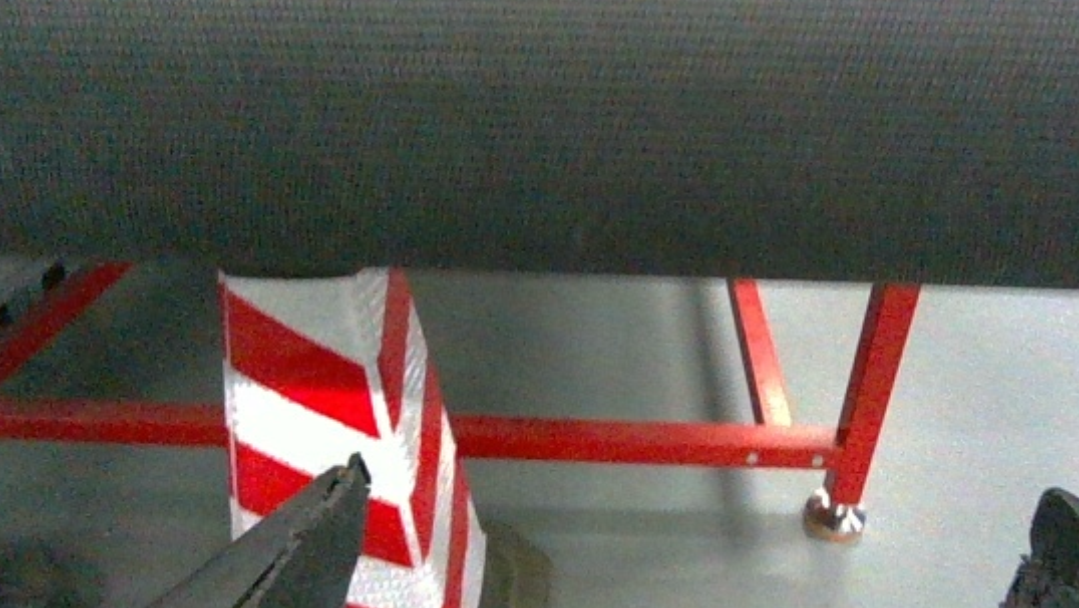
Query: Tell me the actual length of the red strip @ (281,360). (in inches) Just the number.
Result: 4.7
Query: Tell me the distance from the camera to the red strip @ (281,360). (in inches) Just the number.
Result: 23.0
